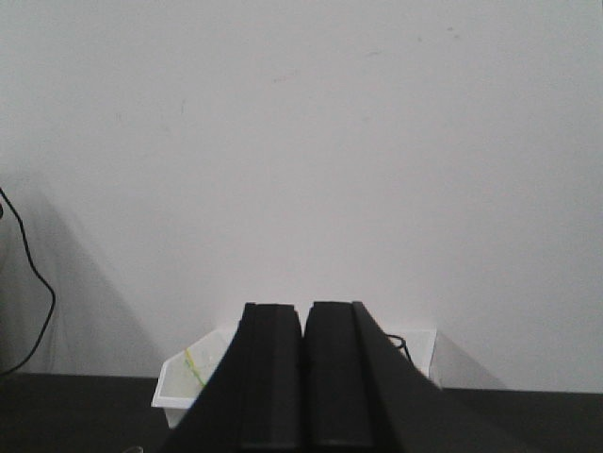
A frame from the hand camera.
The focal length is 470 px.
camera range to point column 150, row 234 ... 1.08 m.
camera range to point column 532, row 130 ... 0.81 m.
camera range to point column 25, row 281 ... 1.21 m.
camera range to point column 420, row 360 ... 0.85 m.
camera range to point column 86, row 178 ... 1.13 m.
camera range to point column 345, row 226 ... 0.93 m.
